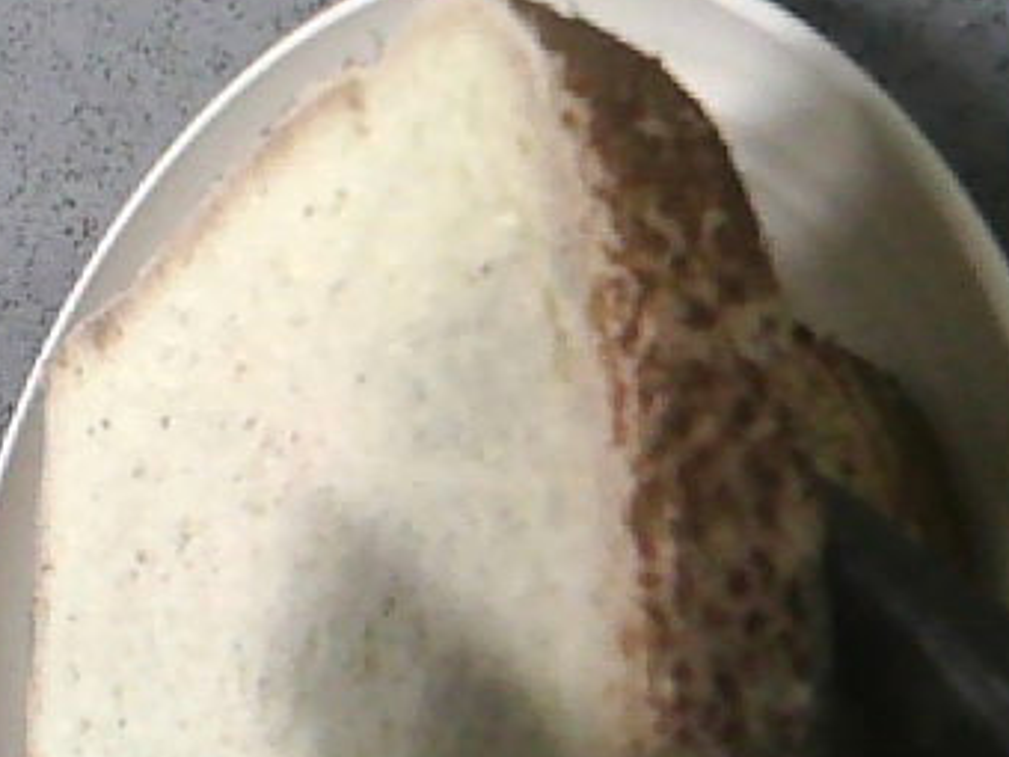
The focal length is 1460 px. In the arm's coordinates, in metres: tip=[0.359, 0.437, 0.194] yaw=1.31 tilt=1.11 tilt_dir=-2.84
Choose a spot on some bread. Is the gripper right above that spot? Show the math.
Bread: pixel (431, 627)
Going straight down, the gripper lands at: (369, 607)
Error right in the image ≈ 0.009 m
Error up in the image ≈ -0.004 m
Image right, in the arm's axes = (cos(yaw), sin(yaw)) = (cos(1.31), sin(1.31)) = (0.258, 0.966)
Image up, in the arm's axes = (-sin(yaw), cos(yaw)) = (-0.966, 0.258)
Move = error right · image right + error up · image up = 0.009 · (0.258, 0.966) + (-0.004) · (-0.966, 0.258) = (0.006, 0.008) m
Goal = tip + move = (0.359, 0.437) + (0.006, 0.008) = (0.365, 0.445) m
Length of the move = √(0.006² + 0.008²) = 0.010 m
Lined up (within 0.02 m)? 0.010 < 0.02, so yes
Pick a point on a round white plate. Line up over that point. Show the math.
Round white plate: pixel (891, 262)
Going straight down, the gripper lands at: (369, 607)
Error right in the image ≈ 0.021 m
Error up in the image ≈ 0.043 m
Image right, in the arm's axes = (cos(yaw), sin(yaw)) = (cos(1.31), sin(1.31)) = (0.258, 0.966)
Image up, in the arm's axes = (-sin(yaw), cos(yaw)) = (-0.966, 0.258)
Move = error right · image right + error up · image up = 0.021 · (0.258, 0.966) + 0.043 · (-0.966, 0.258) = (-0.036, 0.031) m
Goal = tip + move = (0.359, 0.437) + (-0.036, 0.031) = (0.323, 0.468) m
Length of the move = √((-0.036)² + 0.031²) = 0.048 m
Lined up already (within 0.02 m)? 0.048 ≥ 0.02, so no
